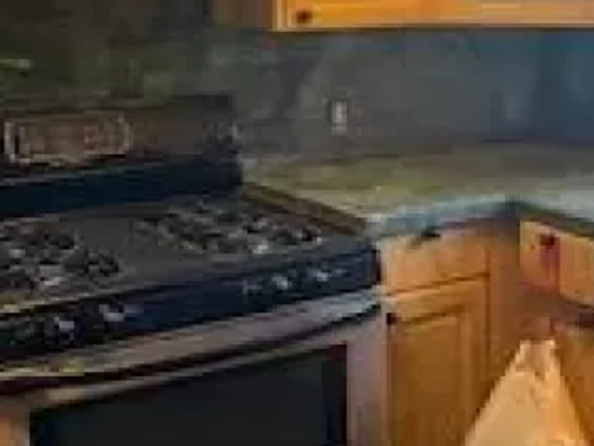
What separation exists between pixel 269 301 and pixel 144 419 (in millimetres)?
305

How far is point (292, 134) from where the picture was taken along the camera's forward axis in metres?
2.79

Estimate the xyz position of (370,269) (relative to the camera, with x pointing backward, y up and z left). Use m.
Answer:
(-2.24, -0.09, -0.15)

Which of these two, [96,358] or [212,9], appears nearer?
[96,358]

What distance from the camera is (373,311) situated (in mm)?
2254

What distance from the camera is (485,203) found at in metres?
2.40

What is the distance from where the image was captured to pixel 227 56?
2.67m

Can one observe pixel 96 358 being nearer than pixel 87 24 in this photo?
Yes

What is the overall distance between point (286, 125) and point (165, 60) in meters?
0.36

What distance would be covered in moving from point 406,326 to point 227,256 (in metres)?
0.47

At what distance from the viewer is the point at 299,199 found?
246 centimetres

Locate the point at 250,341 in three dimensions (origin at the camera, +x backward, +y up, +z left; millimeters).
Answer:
(-2105, -216, 84)

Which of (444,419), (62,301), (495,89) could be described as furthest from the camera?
(495,89)

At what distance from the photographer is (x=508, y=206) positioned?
2.43 meters

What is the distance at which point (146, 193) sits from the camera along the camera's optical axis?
254cm

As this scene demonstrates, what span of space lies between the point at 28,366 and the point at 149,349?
21 cm

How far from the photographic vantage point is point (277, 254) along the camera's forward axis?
214 cm

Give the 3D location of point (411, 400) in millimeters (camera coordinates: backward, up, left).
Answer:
(-2434, -378, -245)

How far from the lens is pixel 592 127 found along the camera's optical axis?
3.06 metres

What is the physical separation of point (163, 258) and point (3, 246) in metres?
0.34

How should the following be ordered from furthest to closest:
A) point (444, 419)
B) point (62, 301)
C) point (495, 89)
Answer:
point (495, 89) → point (444, 419) → point (62, 301)

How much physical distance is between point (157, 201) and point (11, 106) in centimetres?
37

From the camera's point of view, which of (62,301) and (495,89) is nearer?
(62,301)
